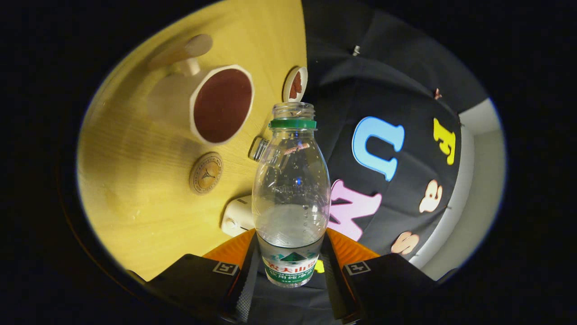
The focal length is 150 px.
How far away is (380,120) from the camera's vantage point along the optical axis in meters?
0.64

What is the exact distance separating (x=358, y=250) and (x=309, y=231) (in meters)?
0.04

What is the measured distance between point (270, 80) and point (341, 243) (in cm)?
48.3

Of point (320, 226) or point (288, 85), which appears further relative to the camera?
point (288, 85)

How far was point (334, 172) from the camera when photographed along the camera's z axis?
651 millimetres

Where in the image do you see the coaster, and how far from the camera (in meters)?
[206, 173], 0.255 meters

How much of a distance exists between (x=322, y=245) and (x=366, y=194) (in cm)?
61.1

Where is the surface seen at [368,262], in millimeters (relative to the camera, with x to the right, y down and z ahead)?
(48, 69, 66)

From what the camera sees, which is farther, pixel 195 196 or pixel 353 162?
pixel 353 162

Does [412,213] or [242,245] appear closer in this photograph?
[242,245]

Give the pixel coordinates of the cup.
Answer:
(222, 104)

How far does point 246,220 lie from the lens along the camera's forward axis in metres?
0.33

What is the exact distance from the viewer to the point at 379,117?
0.64 m

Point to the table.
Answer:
[135,189]

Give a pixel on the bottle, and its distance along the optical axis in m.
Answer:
(290, 198), 0.091 m

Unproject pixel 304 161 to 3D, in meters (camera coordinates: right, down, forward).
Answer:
(0.007, -0.005, 0.092)

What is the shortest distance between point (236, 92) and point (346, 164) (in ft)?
1.98

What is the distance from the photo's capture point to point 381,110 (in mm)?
644

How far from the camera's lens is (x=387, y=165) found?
2.043ft

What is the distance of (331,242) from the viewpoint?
0.11 meters

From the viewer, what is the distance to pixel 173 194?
18.5 centimetres
